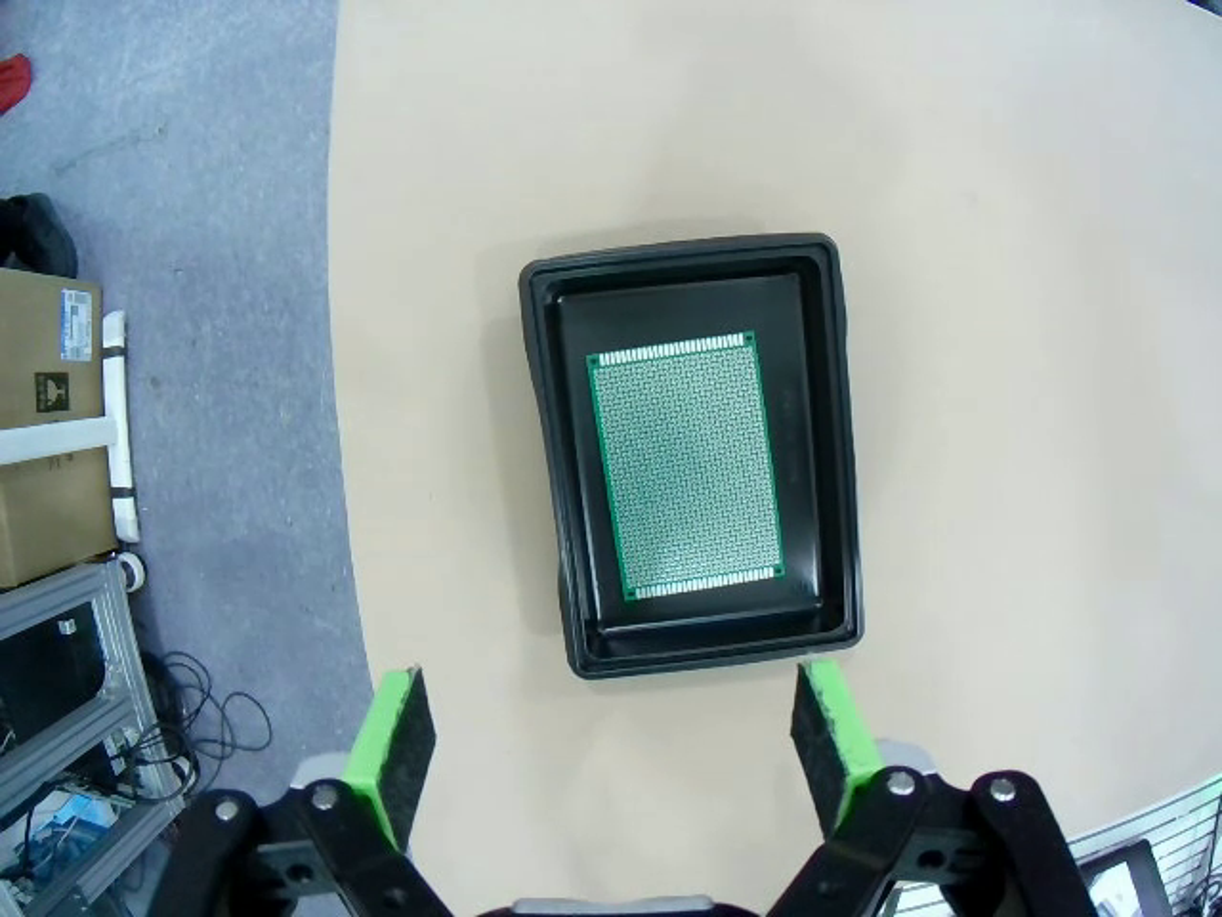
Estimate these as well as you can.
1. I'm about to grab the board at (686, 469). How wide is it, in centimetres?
I'd say 8 cm.
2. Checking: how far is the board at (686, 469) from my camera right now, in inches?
It's about 13 in away.
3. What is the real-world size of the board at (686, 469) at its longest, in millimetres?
My estimate is 119 mm.
